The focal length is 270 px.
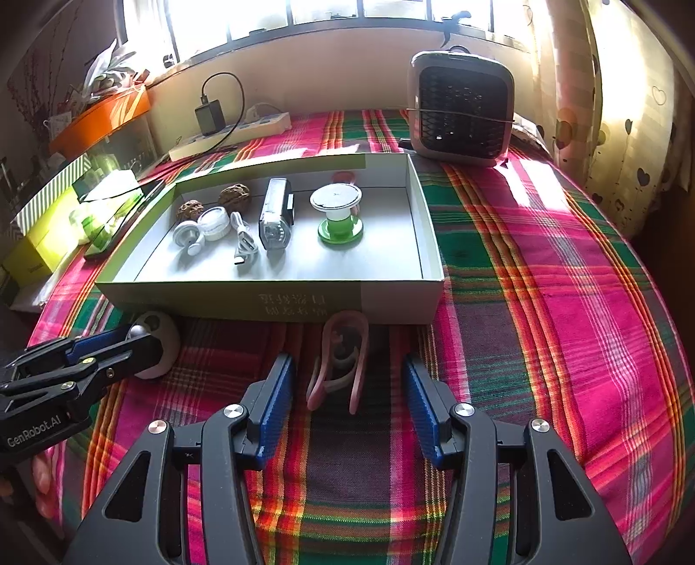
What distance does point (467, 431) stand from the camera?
6.6 centimetres

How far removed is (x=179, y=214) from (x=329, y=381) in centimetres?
20.4

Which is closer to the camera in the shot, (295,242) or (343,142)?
(295,242)

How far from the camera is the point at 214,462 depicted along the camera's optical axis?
0.175ft

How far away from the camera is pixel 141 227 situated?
0.622 feet

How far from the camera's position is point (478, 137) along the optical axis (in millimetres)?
224

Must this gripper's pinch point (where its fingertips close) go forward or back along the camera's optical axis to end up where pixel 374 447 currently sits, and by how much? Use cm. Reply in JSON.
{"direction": "back", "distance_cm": 2.6}

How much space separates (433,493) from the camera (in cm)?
8.6

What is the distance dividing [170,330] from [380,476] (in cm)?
14.1

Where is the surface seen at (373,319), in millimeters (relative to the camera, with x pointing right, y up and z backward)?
(14, -14, -137)

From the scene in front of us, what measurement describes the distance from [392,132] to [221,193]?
28.1 cm

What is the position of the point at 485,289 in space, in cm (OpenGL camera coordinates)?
(8.8, 0.1, -15.2)

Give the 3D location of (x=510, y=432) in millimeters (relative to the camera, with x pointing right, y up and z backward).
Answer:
(54, -46, -66)

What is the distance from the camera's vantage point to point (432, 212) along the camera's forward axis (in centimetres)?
20.6

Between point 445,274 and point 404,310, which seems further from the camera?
point 445,274

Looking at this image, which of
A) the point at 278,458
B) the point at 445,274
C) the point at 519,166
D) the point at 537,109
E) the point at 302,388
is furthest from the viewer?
the point at 537,109

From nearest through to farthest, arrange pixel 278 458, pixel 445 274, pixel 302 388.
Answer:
pixel 278 458
pixel 302 388
pixel 445 274

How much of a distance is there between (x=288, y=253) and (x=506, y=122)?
0.26 metres

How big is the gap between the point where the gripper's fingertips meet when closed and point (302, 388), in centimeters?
2.5

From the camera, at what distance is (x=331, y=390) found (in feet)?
0.40

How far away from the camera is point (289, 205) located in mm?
190

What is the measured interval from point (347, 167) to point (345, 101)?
37.5 centimetres

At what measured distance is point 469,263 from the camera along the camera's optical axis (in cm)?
16.7

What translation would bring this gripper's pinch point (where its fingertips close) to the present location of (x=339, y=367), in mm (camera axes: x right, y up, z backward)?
(-4, 0, 2)

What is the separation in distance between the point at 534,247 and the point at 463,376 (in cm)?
13.0

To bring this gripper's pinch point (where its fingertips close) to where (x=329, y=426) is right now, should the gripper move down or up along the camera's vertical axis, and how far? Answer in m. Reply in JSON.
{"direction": "down", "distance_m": 0.025}

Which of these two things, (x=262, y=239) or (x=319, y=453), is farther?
(x=262, y=239)
